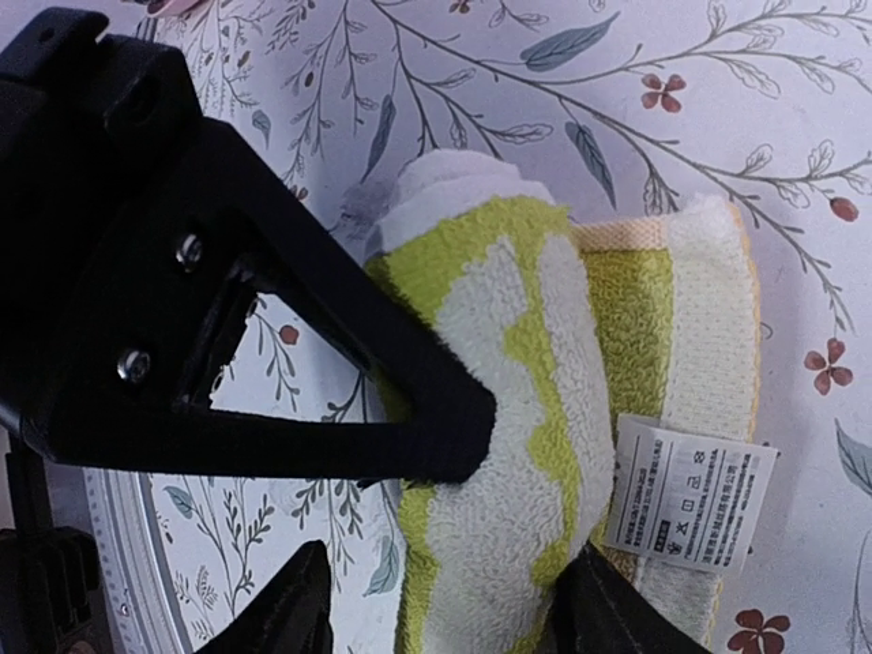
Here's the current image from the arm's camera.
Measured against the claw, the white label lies right.
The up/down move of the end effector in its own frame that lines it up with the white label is 1.7 cm up.
